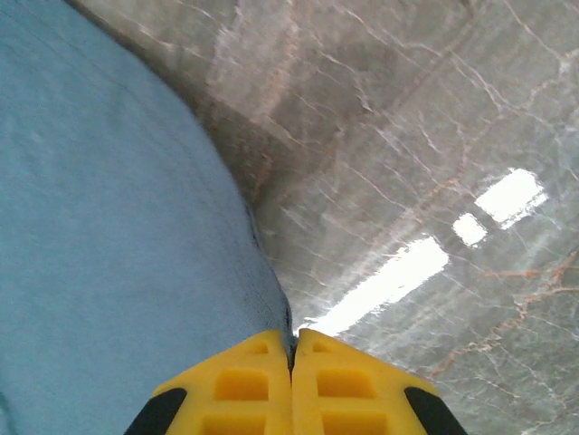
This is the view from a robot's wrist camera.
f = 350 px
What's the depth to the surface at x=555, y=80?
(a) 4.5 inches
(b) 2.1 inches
(a) 4.5 inches
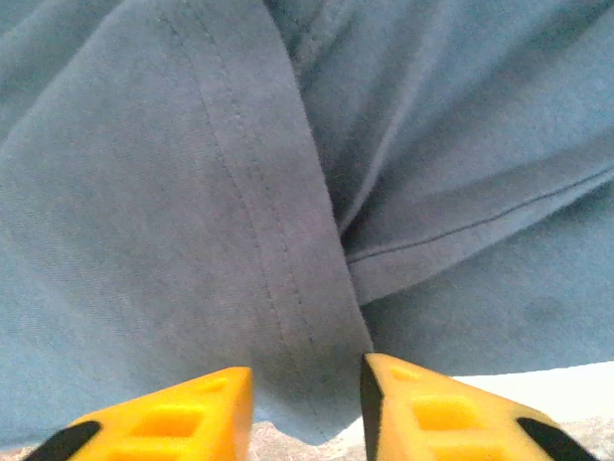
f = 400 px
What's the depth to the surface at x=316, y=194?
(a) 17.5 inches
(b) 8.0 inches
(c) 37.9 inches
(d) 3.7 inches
(d) 3.7 inches
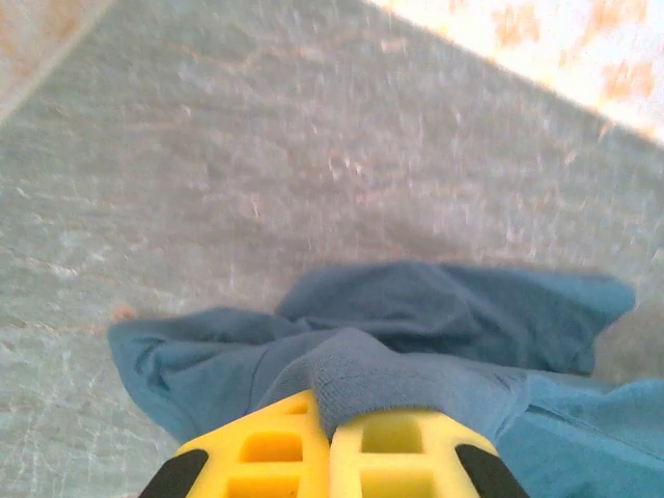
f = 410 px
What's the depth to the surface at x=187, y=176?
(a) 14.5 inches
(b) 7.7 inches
(a) 14.5 inches
